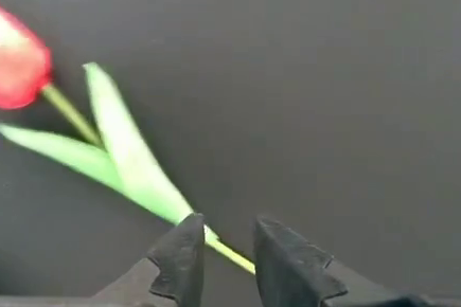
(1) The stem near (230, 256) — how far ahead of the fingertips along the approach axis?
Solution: 7.6 centimeters
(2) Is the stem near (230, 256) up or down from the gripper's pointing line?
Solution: down
